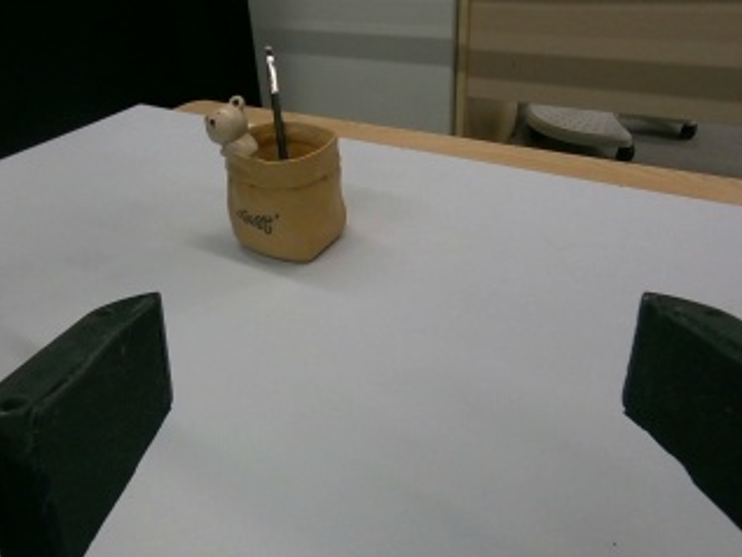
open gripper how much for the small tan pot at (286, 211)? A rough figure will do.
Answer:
8 centimeters
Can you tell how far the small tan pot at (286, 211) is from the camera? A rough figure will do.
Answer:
33 centimeters
